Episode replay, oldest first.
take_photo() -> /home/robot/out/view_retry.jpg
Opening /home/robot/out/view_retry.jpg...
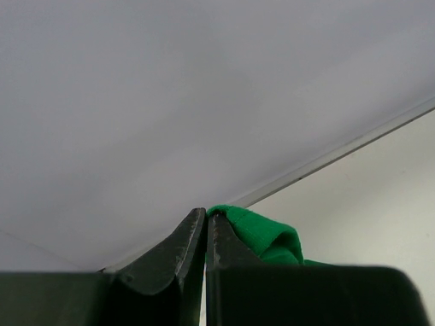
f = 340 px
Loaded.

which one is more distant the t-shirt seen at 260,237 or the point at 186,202 The point at 186,202.
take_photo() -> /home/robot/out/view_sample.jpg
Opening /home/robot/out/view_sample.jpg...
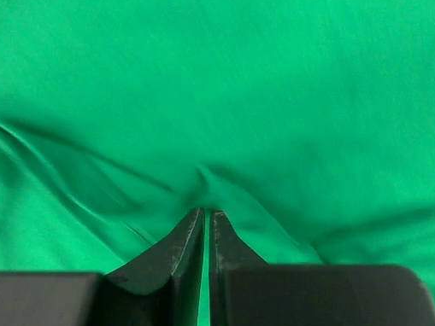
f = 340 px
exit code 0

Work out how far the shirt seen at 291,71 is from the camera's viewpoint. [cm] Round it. 15 centimetres.
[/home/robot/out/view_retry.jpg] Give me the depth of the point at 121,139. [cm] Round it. 54 centimetres.
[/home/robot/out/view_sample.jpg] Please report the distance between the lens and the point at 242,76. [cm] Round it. 15 centimetres.
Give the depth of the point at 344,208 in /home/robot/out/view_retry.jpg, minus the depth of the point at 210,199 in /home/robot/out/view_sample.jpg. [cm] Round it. 48 centimetres.
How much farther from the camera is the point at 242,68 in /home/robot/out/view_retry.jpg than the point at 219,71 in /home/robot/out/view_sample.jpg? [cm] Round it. 37 centimetres.
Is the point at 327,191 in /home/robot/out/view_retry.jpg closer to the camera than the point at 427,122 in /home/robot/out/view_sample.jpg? No.
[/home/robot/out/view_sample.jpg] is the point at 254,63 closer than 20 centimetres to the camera Yes.
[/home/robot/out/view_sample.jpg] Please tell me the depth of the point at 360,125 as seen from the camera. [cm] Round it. 15 centimetres.
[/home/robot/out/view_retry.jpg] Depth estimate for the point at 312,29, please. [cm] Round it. 51 centimetres.
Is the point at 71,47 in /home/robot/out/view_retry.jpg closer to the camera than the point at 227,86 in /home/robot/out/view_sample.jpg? No.
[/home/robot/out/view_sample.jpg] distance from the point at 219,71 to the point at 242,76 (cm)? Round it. 1 centimetre.
